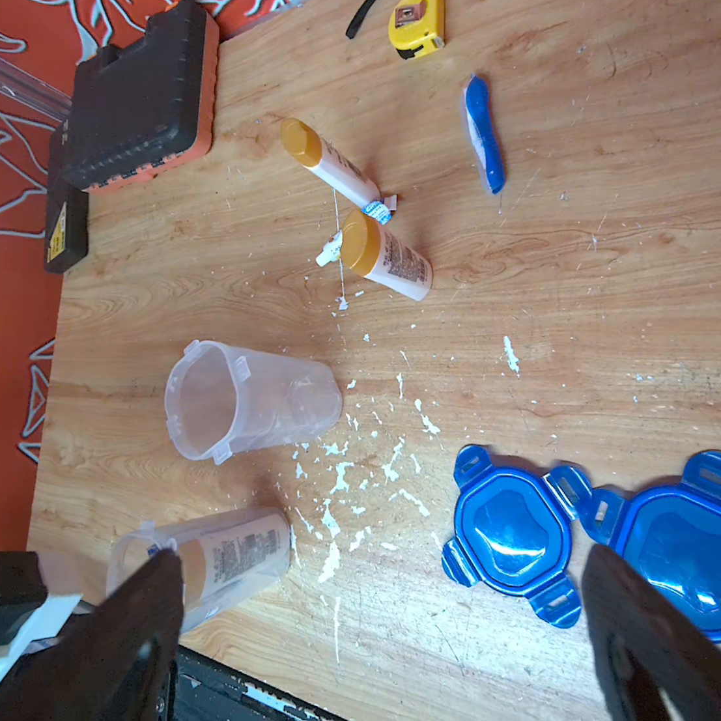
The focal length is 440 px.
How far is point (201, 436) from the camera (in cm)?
34.6
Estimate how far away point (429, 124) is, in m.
0.427
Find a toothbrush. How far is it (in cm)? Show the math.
Location: (483, 133)
Edges: (470, 78), (494, 195)
Size in the image = sqrt((494 - 470)^2 + (195 - 78)^2) = 119 px
True size ≈ 10.5 cm
Distance from the camera = focal length * true size / size in the image = 440 * 10.5 / 119 = 38.8 cm
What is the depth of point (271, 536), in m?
0.413
